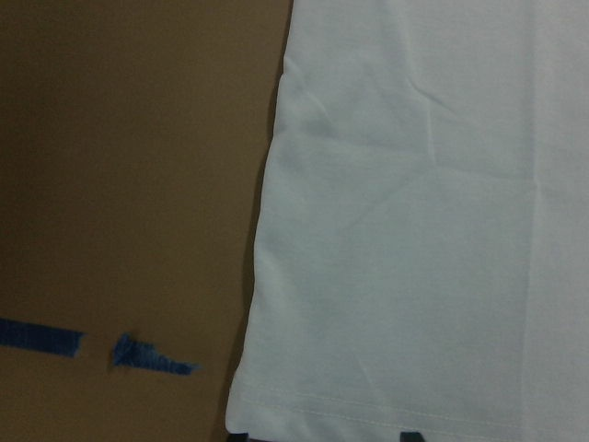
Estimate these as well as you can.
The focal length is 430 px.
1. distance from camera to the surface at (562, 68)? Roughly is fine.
I'd estimate 0.24 m.
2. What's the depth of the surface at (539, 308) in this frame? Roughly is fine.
0.21 m from the camera.
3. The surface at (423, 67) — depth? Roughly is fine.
0.22 m from the camera.
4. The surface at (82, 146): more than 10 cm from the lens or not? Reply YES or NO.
YES.
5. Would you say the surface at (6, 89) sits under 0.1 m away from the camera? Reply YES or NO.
NO.
